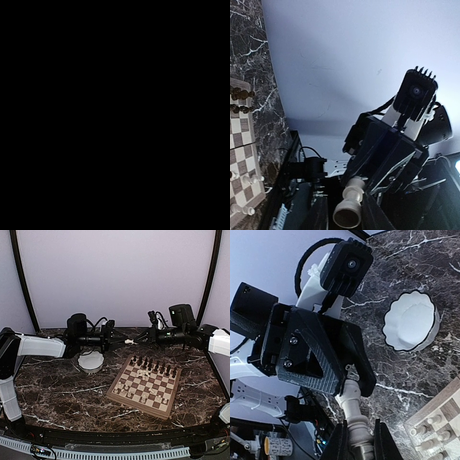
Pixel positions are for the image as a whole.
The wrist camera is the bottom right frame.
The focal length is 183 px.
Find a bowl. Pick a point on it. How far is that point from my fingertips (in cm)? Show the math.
Where the fingertips would meet: pixel (360, 430), depth ≈ 9.4 cm
Bowl: pixel (410, 324), depth ≈ 40.9 cm
Forward = object depth - fingertip depth = 40.9 - 9.4 = 31.5 cm
Right of the fingertips ≈ 11.6 cm
Down from the fingertips ≈ -8.2 cm
Distance = √(forward² + right² + down²) = √(31.5² + 11.6² + (-8.2)²) = 34.6 cm
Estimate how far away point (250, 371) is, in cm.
28.1
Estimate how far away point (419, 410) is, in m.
0.309
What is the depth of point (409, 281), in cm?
46.3
